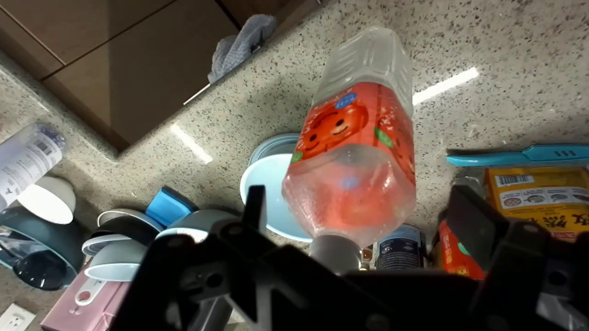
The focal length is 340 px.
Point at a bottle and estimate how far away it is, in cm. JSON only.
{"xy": [348, 183], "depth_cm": 21.3}
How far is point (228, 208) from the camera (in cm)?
67.5
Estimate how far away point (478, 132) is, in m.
0.45
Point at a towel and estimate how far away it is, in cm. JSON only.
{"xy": [236, 46], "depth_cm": 54.5}
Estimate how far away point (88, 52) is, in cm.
72.4
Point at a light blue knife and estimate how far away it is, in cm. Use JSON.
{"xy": [539, 155], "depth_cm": 44.1}
